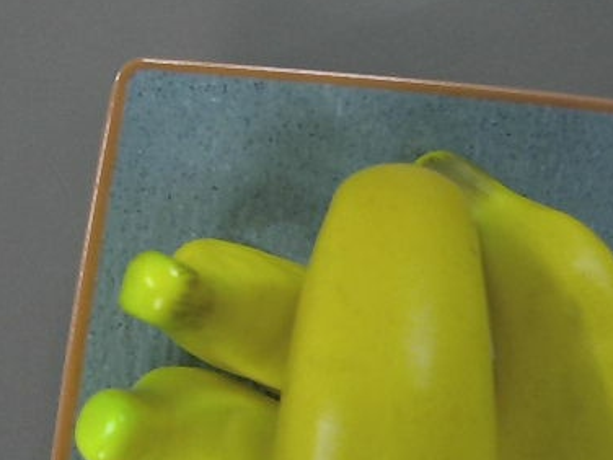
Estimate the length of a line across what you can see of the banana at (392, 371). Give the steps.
Physical size ~ 3.4 cm
Opposite edges: (287, 371), (491, 371)
Size in pixels = 491 - 287 = 204 px
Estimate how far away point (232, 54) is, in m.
0.28
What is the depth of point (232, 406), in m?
0.17
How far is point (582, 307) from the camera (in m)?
0.15
